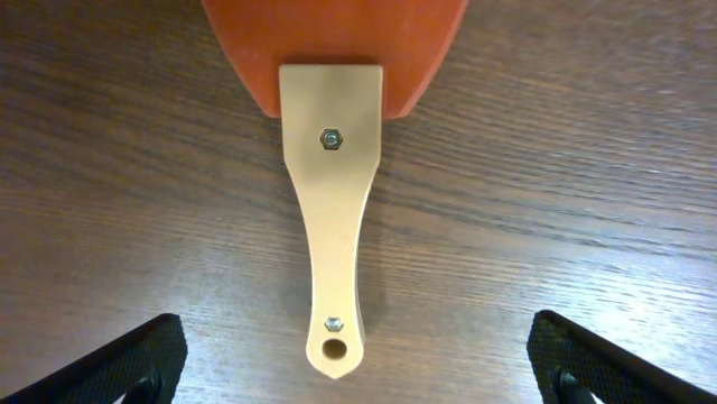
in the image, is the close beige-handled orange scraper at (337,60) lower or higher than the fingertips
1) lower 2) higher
2) higher
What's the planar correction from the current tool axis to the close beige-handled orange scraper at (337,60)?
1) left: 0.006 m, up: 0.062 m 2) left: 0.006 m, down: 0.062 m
1) left: 0.006 m, up: 0.062 m
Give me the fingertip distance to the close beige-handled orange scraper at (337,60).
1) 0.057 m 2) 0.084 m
2) 0.084 m
